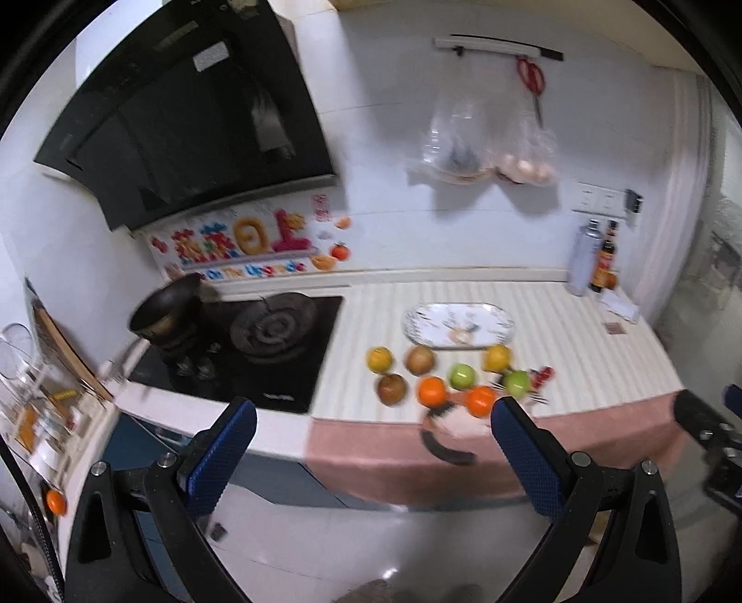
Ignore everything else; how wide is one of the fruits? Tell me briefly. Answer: Around 6.1 centimetres across.
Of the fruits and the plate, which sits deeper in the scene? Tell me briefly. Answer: The plate is the more distant one.
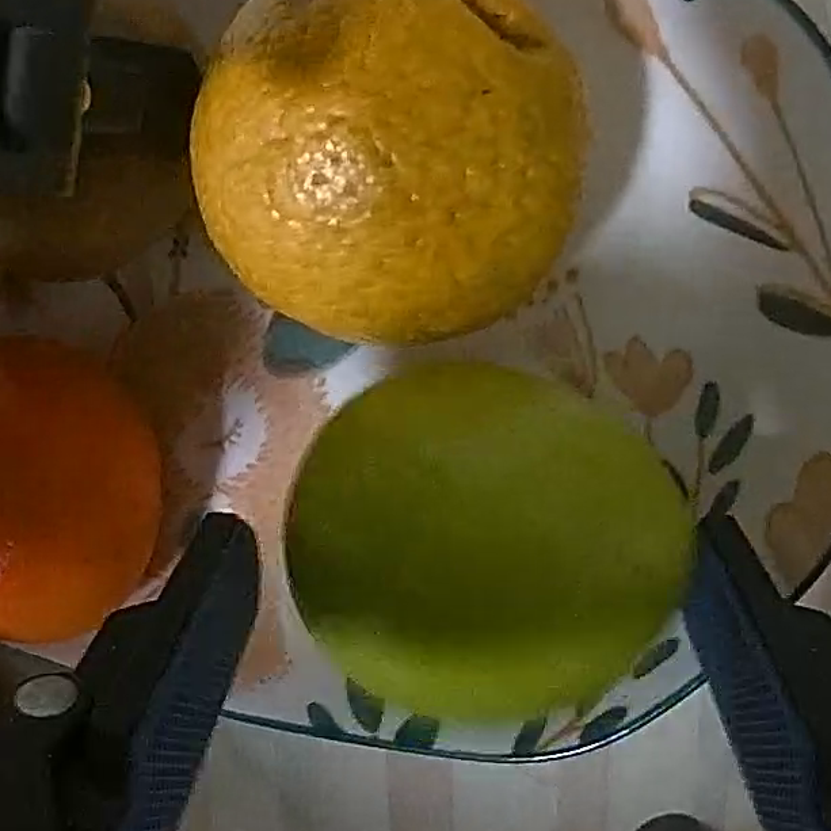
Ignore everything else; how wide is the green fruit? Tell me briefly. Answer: Around 5.2 centimetres across.
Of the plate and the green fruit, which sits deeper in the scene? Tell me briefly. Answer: The plate is the more distant one.
